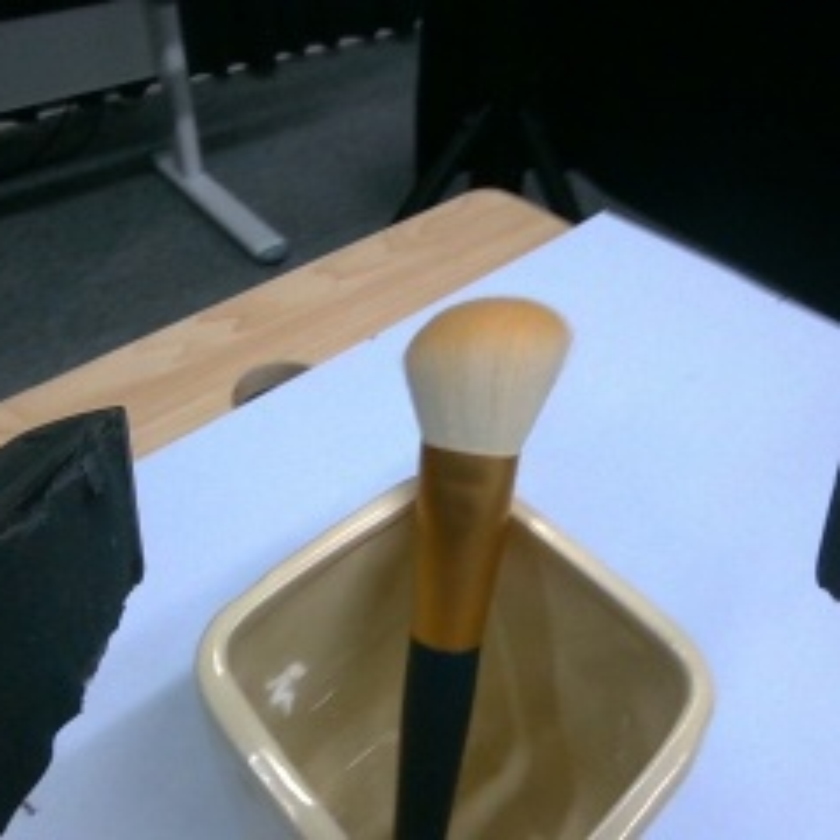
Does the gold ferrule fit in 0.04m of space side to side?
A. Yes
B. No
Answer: A. Yes
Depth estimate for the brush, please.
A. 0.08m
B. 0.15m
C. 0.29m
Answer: B. 0.15m
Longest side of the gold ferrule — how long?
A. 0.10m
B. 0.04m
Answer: B. 0.04m
